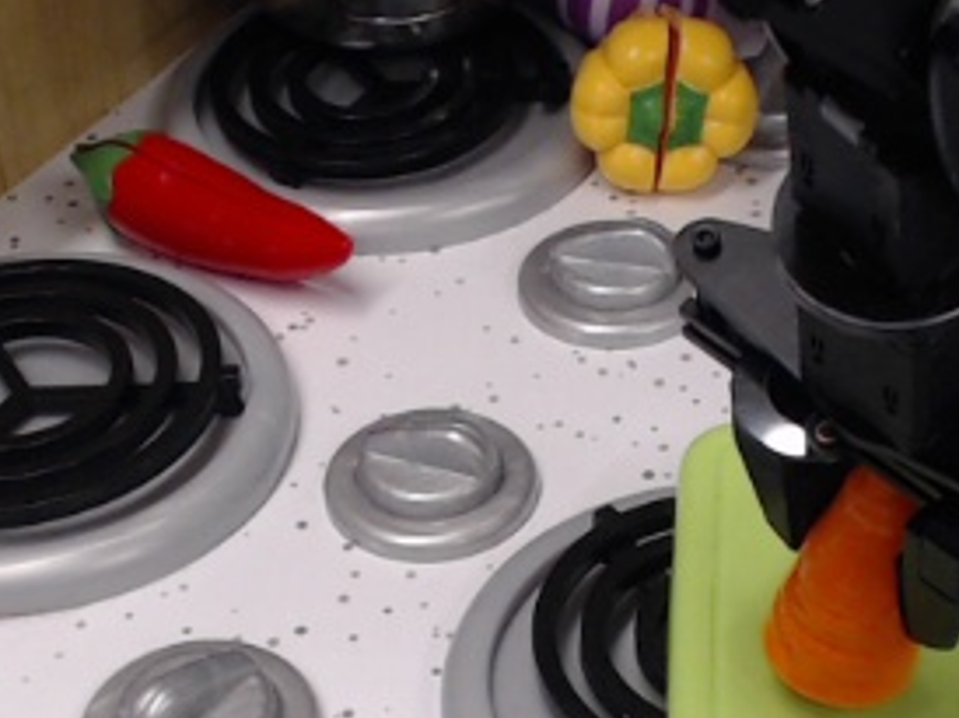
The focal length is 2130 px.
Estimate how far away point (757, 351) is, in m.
0.39
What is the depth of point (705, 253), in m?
0.39
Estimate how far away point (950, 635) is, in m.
0.40
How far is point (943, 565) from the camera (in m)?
0.38
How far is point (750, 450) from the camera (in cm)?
40.5
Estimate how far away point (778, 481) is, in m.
0.41
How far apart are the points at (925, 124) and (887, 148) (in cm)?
0.6
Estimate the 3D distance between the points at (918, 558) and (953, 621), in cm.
1.7
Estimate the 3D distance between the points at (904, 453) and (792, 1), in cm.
12.5
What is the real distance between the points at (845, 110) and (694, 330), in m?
0.11
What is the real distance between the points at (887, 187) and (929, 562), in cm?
9.3
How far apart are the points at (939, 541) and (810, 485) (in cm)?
4.8
